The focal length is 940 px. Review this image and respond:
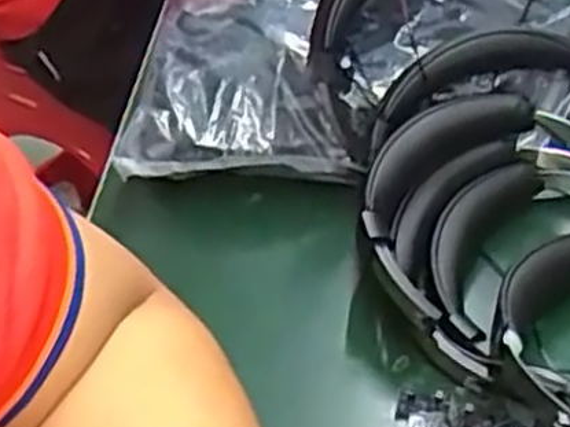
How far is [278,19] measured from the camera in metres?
0.520

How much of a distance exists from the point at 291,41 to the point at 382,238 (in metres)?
0.134

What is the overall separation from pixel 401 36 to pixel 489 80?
0.053 meters

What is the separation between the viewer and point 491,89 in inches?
20.02

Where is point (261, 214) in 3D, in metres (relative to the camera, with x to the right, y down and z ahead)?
(-0.011, 0.001, 0.537)

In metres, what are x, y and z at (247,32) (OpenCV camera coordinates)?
(-0.018, -0.097, 0.521)

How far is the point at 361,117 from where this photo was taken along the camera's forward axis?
0.515m

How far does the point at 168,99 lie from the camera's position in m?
0.512

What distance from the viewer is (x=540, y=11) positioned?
0.520 meters

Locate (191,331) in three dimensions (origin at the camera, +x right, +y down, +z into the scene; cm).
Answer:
(-3.3, 4.3, 35.4)

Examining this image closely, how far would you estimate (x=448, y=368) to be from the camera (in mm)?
432

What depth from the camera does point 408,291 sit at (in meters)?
0.422

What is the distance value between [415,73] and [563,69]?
0.286 ft

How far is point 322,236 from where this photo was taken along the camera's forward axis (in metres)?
0.524

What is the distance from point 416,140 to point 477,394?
0.444ft

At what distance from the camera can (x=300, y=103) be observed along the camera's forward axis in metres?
0.516
